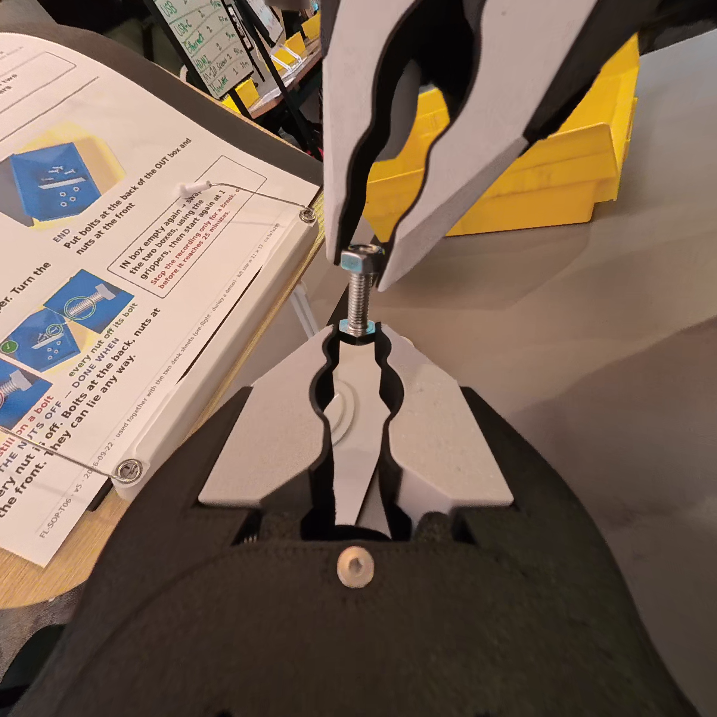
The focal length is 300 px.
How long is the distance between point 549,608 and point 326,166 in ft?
0.43

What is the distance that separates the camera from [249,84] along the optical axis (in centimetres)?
194.9

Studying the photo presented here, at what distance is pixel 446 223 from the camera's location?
10.3cm

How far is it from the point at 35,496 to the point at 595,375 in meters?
0.36

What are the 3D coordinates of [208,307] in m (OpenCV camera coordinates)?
(-0.097, -0.033, 0.195)

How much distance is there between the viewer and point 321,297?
1.549 ft

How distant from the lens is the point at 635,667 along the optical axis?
0.138ft

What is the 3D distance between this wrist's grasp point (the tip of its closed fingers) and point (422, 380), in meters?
0.06

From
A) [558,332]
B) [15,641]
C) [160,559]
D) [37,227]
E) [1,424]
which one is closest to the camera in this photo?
[160,559]

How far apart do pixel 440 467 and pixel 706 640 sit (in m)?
0.21

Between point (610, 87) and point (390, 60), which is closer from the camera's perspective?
point (390, 60)

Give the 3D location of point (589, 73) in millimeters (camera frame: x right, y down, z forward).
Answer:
(58, -72, 76)

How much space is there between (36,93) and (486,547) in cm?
36.7

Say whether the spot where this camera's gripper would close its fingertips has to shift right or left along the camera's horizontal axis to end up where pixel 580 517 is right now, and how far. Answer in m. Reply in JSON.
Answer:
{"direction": "right", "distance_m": 0.044}

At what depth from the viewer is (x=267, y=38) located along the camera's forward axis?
1002 mm

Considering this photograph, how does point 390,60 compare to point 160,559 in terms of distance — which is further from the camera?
point 390,60

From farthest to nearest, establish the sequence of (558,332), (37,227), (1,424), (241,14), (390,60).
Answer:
(241,14)
(558,332)
(37,227)
(1,424)
(390,60)

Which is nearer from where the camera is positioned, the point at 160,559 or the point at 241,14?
the point at 160,559

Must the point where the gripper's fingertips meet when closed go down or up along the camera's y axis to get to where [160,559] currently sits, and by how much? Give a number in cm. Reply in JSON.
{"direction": "down", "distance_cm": 5.1}

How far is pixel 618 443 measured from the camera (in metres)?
0.21

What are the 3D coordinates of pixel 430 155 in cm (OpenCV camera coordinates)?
(2.3, -6.3, 9.4)

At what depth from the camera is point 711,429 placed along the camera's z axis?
192mm

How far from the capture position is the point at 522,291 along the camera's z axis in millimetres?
311

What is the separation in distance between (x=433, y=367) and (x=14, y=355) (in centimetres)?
22.2

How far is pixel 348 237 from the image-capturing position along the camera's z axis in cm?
12.2

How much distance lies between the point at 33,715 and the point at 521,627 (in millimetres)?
65

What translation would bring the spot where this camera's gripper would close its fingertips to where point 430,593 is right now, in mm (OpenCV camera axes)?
(11, 51, -105)
